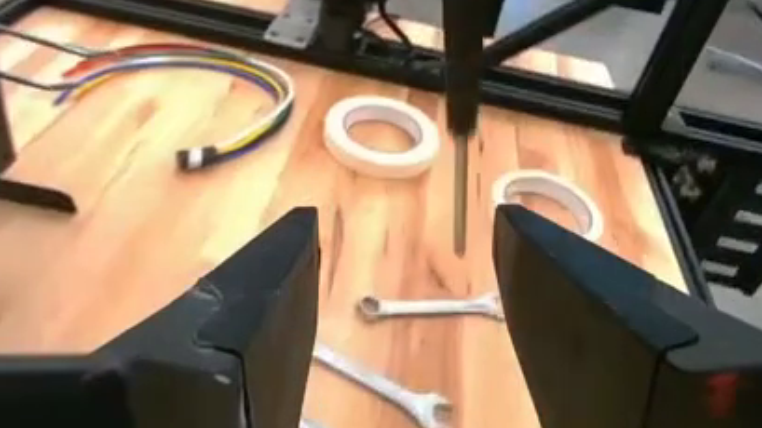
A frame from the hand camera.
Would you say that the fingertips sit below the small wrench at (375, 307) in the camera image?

no

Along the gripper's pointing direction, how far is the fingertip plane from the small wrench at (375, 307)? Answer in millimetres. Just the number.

272

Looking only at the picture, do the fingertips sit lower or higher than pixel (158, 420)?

higher

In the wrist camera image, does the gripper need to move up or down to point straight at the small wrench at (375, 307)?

down

